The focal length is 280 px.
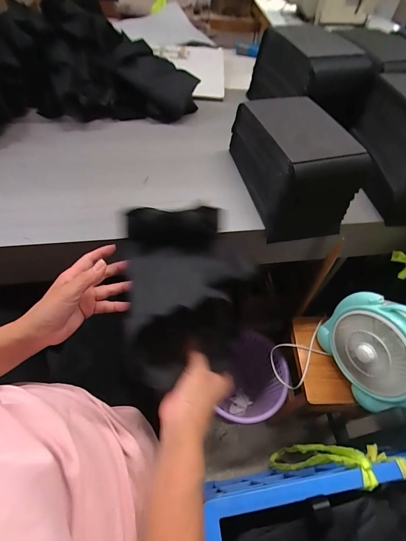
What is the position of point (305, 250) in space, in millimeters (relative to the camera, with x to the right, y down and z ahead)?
(227, -44, 615)

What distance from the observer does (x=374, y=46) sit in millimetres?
722

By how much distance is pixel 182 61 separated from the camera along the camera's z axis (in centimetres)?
92.7

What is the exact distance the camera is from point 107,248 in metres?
0.431

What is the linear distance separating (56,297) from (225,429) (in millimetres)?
868

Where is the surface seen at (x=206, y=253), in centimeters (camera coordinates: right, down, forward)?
(0.5, -2.8, 44.7)

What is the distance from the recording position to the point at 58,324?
356 mm

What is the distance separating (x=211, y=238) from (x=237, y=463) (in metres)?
0.858

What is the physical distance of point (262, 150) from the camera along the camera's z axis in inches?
22.88

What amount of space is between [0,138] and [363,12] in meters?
1.398

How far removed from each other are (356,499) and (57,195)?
0.774 meters

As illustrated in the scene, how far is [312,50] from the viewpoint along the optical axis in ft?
2.235

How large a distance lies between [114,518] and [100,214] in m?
0.477

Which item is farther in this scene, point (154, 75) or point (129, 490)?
point (154, 75)

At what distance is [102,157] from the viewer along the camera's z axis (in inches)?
24.64

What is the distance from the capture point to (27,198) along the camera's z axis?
579mm

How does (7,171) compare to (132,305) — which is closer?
(132,305)

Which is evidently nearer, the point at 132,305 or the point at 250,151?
the point at 132,305

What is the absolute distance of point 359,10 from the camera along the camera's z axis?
108.1 cm

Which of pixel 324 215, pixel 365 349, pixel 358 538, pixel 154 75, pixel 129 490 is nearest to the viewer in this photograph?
pixel 129 490

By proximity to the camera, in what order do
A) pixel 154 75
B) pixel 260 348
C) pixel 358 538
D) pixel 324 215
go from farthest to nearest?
pixel 260 348
pixel 154 75
pixel 324 215
pixel 358 538

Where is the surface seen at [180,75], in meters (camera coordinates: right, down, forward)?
(-0.055, -0.485, 0.694)

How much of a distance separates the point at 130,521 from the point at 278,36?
0.881 meters
